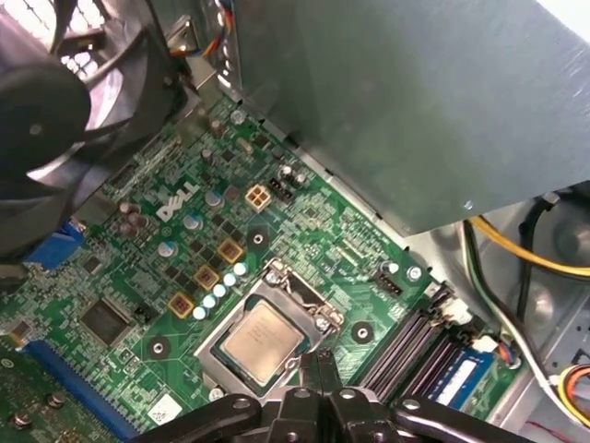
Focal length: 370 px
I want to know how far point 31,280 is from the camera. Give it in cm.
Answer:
18.6
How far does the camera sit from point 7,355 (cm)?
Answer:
15.9
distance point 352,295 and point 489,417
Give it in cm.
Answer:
10.0
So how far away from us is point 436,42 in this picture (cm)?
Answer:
9.3
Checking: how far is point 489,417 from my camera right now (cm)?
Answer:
19.7
